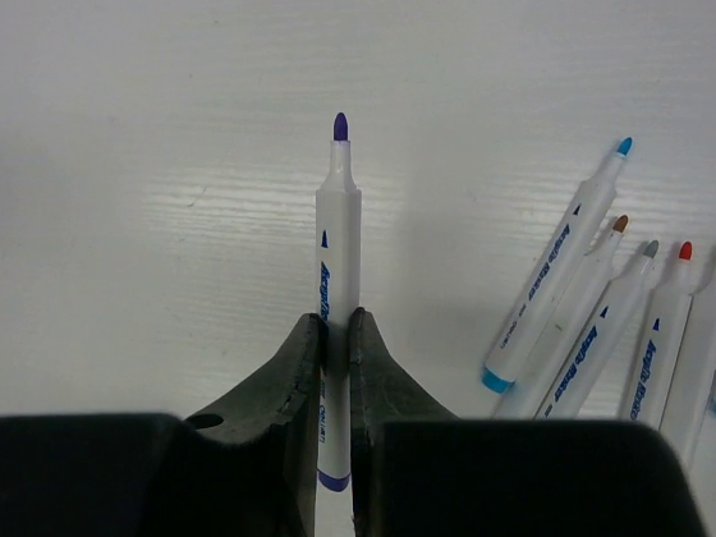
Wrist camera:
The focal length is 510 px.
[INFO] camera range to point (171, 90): 229 millimeters
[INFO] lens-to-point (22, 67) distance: 242 millimeters
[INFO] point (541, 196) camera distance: 204 millimeters
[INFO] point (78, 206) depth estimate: 240 millimeters
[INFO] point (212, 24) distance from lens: 224 millimeters
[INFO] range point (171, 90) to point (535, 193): 167 millimeters
